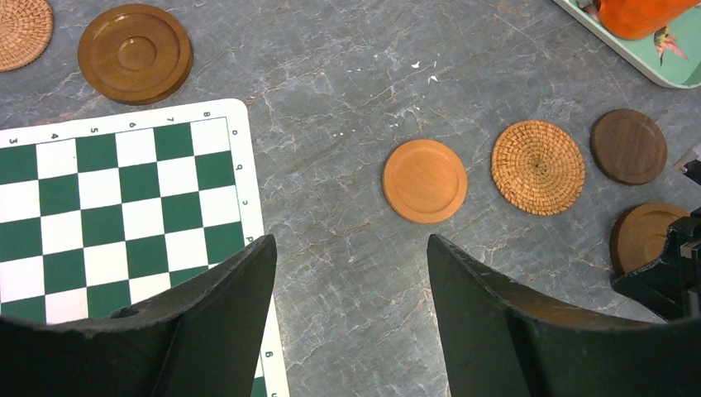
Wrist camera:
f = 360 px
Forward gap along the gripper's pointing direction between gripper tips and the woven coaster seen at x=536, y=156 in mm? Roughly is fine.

204

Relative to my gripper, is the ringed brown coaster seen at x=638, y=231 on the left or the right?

right

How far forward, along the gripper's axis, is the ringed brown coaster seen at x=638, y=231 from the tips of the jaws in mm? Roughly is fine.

135

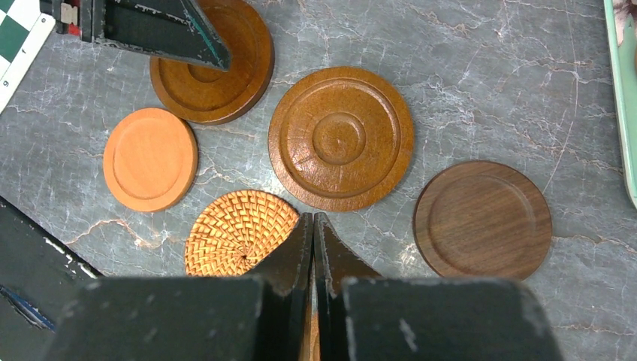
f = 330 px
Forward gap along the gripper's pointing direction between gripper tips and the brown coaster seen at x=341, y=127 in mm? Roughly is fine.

107

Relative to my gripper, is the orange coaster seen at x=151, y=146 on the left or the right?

left

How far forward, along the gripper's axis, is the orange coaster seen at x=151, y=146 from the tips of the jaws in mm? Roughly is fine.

118

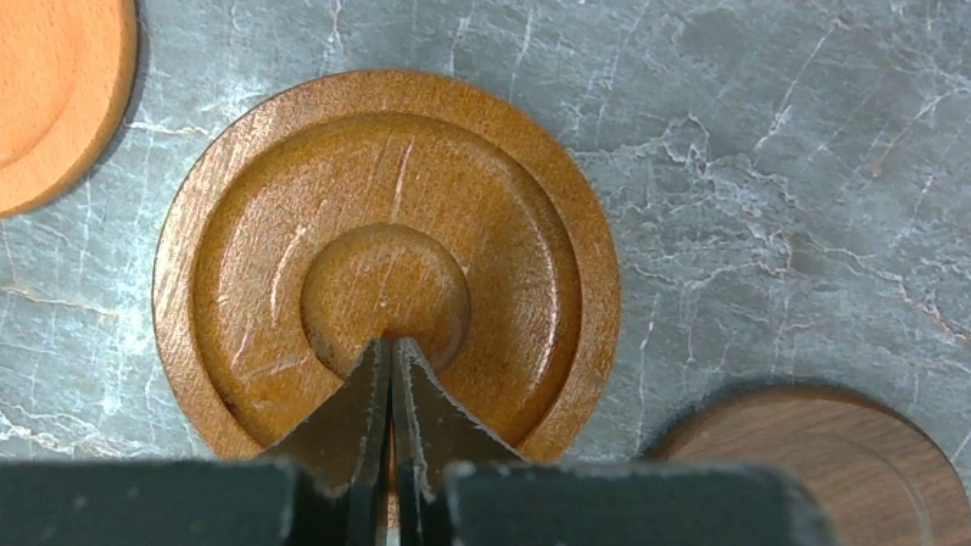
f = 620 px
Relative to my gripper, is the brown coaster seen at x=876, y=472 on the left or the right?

right

